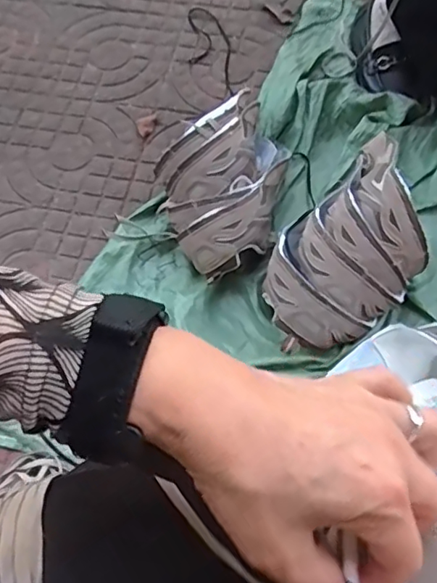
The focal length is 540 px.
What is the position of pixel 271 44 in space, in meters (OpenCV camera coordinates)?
(0.106, -0.493, 1.094)

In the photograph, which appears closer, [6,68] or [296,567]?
[296,567]

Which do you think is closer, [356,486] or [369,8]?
[356,486]

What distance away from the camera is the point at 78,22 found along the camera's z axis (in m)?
1.144

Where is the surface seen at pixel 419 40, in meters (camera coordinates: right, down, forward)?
(0.334, -0.416, 0.907)

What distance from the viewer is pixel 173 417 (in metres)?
0.191

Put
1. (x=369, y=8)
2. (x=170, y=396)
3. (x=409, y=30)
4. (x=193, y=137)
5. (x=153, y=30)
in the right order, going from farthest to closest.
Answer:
(x=153, y=30) > (x=369, y=8) > (x=409, y=30) > (x=193, y=137) > (x=170, y=396)

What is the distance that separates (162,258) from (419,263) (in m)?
0.390

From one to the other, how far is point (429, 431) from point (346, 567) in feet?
0.232

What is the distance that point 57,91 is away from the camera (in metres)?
1.072

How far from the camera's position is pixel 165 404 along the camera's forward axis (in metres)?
0.191

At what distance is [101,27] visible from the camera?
1.134 metres

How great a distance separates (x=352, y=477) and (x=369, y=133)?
0.789 metres

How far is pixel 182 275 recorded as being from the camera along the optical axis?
2.826ft

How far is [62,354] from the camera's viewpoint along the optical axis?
188 millimetres

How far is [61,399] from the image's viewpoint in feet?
0.620

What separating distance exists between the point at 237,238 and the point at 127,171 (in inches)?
12.40

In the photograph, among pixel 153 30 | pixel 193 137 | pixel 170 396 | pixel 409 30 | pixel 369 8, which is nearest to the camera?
pixel 170 396

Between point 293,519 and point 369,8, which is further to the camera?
point 369,8

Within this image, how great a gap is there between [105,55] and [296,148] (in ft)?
1.490

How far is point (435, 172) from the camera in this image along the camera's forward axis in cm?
89.8

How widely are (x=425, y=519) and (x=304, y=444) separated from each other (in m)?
0.080

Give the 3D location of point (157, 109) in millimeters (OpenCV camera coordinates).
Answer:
(-113, -338, 1018)
